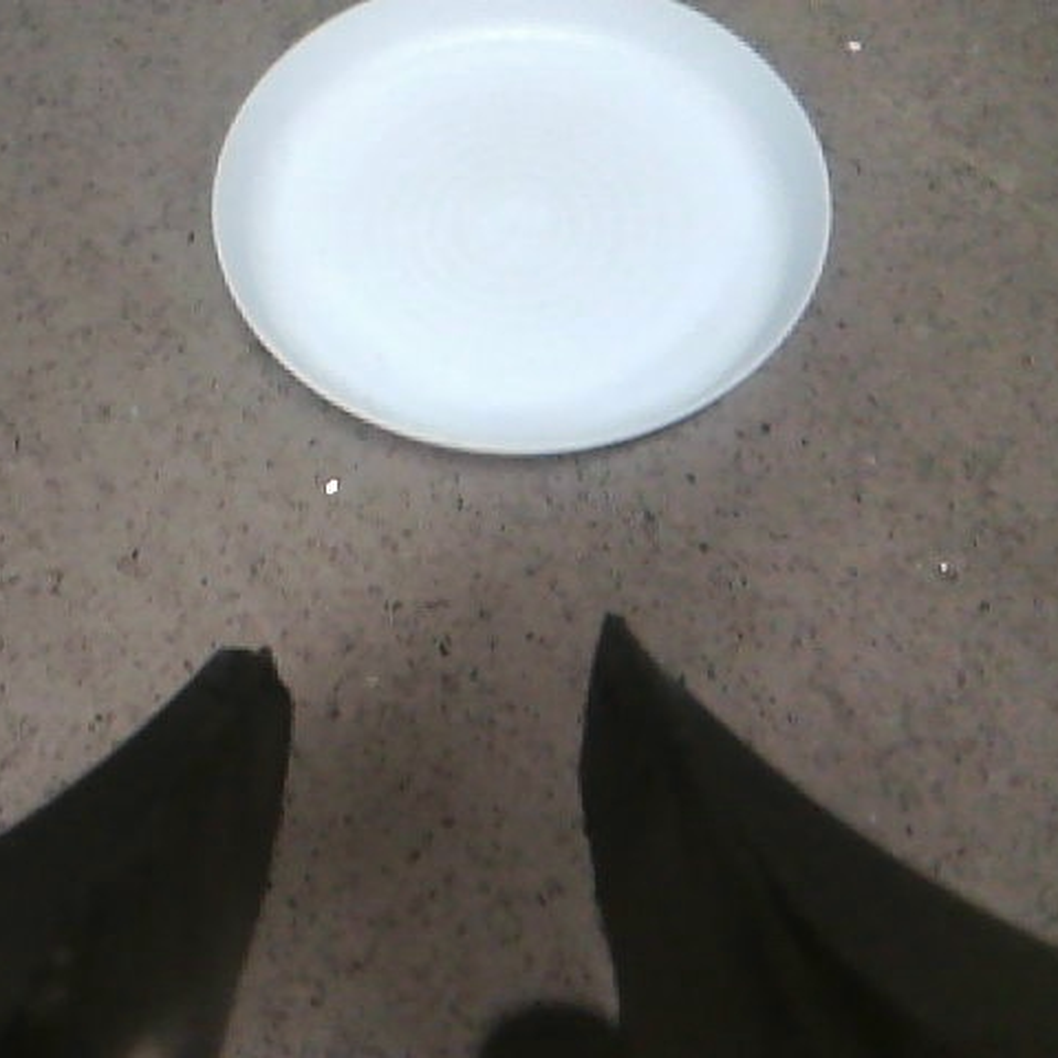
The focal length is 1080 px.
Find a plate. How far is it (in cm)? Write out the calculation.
Location: (519, 225)
Endpoints: (214, 227), (827, 227)
Size in the image = 827 - 214 = 613 px
Physical size ≈ 18.1 cm
Distance from the camera = focal length · physical size / size in the image = 1080 · 18.1 / 613 = 31.9 cm
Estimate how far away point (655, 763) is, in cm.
10.0
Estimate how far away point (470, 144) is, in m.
0.354
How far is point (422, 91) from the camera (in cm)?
36.4
